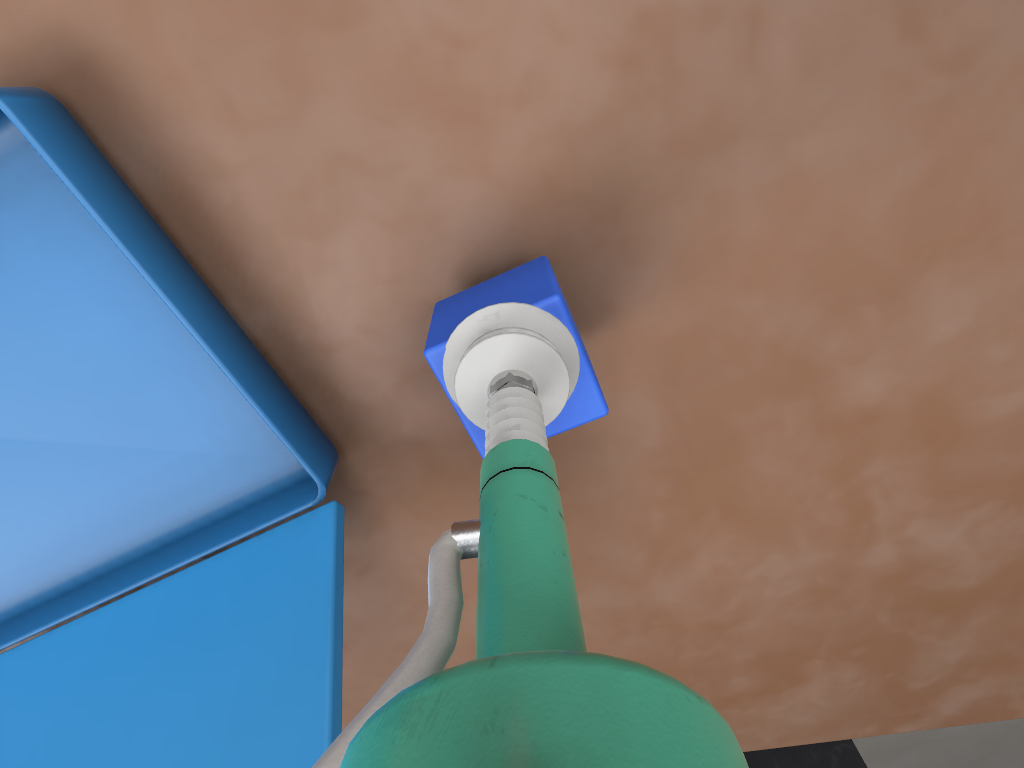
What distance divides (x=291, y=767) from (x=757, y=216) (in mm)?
257

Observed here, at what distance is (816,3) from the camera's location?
19.6 cm

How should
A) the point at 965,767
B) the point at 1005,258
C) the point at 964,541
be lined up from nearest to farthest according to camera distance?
the point at 1005,258 → the point at 964,541 → the point at 965,767

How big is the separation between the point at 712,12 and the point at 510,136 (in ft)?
0.26

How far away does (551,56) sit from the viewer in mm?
200

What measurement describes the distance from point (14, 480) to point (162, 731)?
14.4cm

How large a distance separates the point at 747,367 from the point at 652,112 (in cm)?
11.8

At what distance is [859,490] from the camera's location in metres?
0.29

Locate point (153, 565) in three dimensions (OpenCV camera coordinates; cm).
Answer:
(-17.0, 8.6, 27.1)

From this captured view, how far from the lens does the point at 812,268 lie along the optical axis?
0.24 m

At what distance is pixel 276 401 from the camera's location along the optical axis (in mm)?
237

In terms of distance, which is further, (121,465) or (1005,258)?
(121,465)

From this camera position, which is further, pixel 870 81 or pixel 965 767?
pixel 965 767

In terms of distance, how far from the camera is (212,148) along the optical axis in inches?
8.24

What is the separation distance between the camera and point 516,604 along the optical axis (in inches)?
3.55

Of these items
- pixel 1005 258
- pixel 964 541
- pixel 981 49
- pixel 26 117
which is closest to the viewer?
pixel 26 117

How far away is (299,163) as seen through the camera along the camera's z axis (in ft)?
0.70

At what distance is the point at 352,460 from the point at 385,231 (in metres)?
0.11

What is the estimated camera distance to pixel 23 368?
24.3 centimetres

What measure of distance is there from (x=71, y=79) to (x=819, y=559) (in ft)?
1.30

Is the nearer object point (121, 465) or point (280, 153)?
point (280, 153)

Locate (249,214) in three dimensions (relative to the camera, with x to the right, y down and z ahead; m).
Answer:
(-0.101, -0.065, 0.220)

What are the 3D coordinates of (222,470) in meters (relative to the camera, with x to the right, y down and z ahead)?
(-0.136, 0.041, 0.270)
